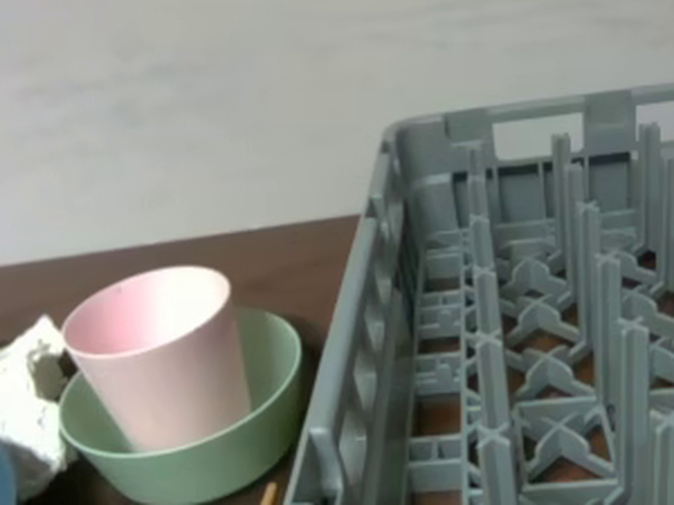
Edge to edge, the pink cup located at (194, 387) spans 6.4 centimeters.
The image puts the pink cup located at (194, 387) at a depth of 31.5 centimeters.
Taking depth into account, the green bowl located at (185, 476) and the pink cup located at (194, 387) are 4.0 centimeters apart.
